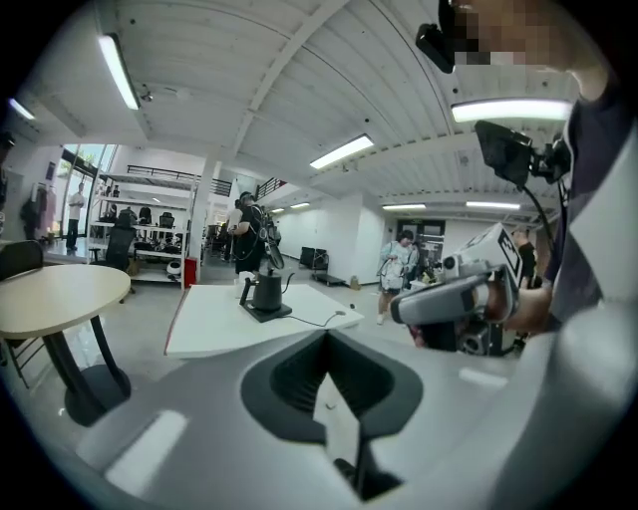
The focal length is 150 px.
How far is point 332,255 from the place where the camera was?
473.6 centimetres

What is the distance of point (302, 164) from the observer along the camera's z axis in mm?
3164

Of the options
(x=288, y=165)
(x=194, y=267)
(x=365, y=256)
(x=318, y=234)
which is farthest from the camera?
(x=318, y=234)

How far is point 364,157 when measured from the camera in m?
2.467

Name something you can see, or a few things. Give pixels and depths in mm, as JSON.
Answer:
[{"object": "kettle", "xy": [266, 291], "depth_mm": 586}]

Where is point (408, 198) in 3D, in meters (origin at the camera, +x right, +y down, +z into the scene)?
(2.347, -1.563, 3.708)

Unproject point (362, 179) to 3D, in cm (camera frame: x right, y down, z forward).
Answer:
(96.2, -186.4, 343.3)

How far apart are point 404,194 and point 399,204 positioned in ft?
1.593

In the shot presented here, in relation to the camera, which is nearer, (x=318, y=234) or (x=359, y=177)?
(x=359, y=177)

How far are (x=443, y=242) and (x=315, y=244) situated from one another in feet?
14.689

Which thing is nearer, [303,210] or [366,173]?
[366,173]

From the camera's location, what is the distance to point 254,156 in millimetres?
2883

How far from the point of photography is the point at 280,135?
214.8cm

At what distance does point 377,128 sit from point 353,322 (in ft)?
8.015

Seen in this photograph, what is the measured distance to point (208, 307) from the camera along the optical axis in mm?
544

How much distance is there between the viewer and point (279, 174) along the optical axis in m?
3.365

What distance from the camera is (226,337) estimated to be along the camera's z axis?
0.395m

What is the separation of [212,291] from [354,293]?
3435 millimetres
